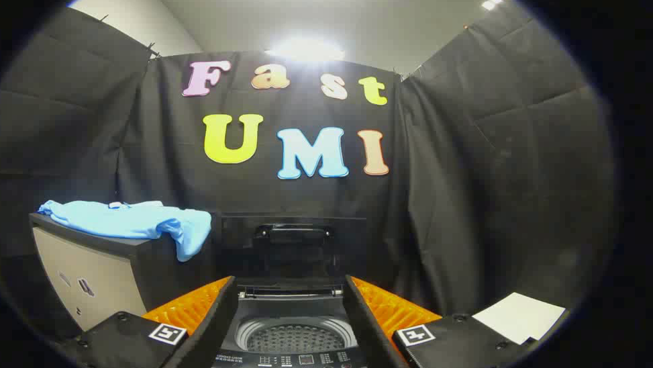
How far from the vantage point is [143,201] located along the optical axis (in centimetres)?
80.8

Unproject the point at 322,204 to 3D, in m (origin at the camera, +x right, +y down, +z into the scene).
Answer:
(-0.018, 0.115, 1.075)

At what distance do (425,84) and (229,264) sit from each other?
147.7cm

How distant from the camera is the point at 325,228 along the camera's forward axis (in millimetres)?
505

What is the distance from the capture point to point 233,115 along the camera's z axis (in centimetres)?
107.7

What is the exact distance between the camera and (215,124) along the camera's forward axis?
3.392 feet

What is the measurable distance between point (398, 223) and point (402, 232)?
60 millimetres

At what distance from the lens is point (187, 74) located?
1005mm

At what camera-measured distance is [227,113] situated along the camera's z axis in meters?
1.071

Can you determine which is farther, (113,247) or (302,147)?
(302,147)

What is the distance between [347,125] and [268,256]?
96.0cm

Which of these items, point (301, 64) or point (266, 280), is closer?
point (266, 280)

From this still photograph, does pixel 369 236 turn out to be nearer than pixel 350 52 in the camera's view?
Yes

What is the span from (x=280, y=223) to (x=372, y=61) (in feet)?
9.629

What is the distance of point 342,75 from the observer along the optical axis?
4.296ft

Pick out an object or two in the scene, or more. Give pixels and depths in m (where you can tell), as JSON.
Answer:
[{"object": "crumpled light blue garment", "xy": [130, 220], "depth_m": 0.240}, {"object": "dark grey top-loading washing machine", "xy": [291, 362]}]

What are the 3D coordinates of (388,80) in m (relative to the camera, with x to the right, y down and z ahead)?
(0.479, -0.870, 1.409)

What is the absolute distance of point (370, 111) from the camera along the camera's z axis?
1277 millimetres
